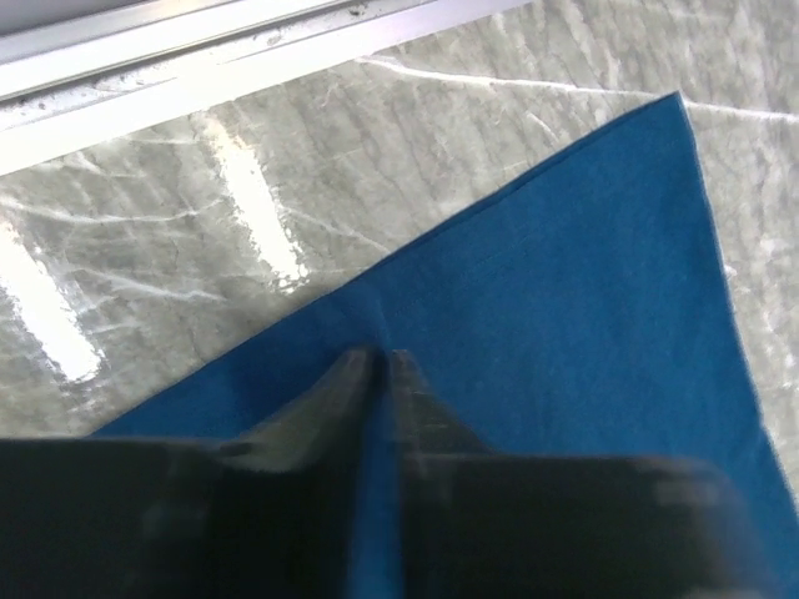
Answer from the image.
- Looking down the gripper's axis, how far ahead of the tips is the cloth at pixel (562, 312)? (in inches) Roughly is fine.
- 2 inches
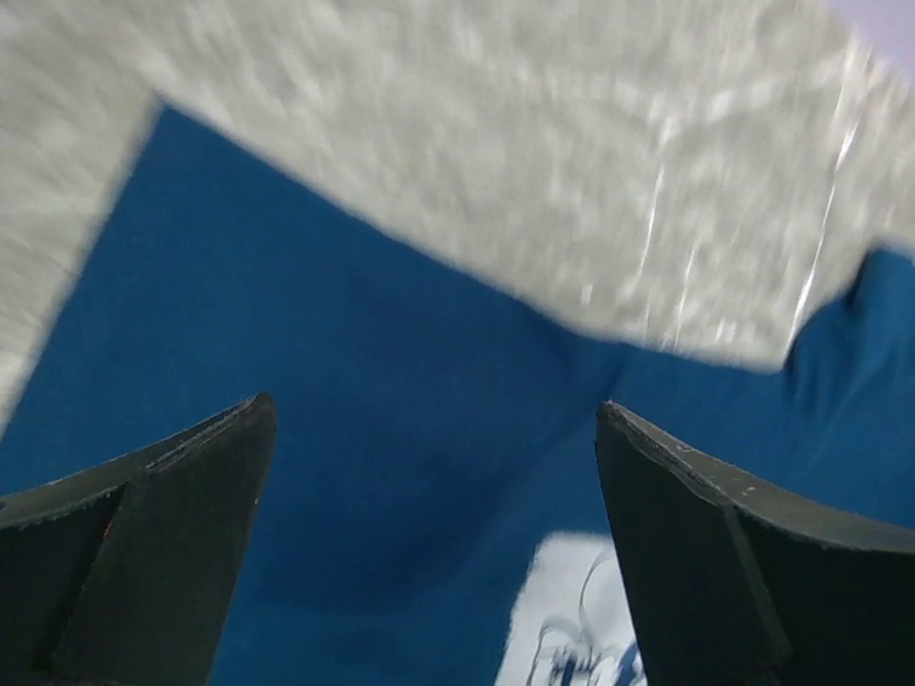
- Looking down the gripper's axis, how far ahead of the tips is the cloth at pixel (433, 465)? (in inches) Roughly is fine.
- 2 inches
